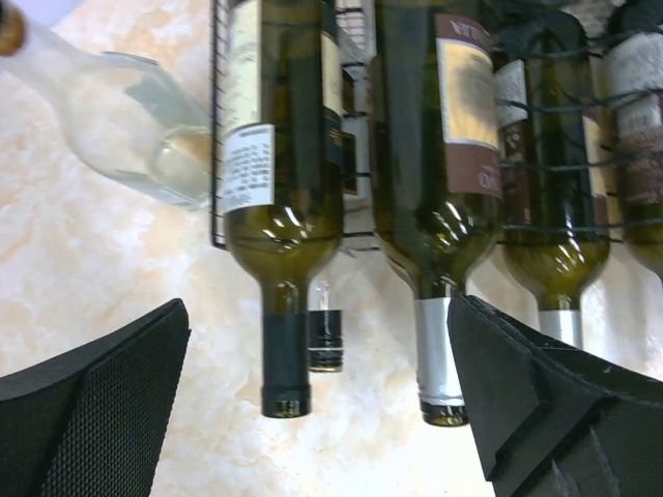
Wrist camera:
1. In the camera image, is it false that the black bottle cap located at (284, 390) isn't on the dark green wine bottle located at (436, 180)'s right?
a) no b) yes
a) no
2. If you removed whichever of the black bottle cap located at (284, 390) or the dark green wine bottle located at (436, 180) is further right in the image, which would remain?
a) the black bottle cap b) the dark green wine bottle
a) the black bottle cap
3. Treated as a south-up map, would the black bottle cap located at (284, 390) lie to the south of the dark green wine bottle located at (436, 180)?
a) no b) yes
a) no
4. If someone viewed this photo upside down, would the black bottle cap located at (284, 390) look lower than the dark green wine bottle located at (436, 180) to them?
a) yes b) no
b) no
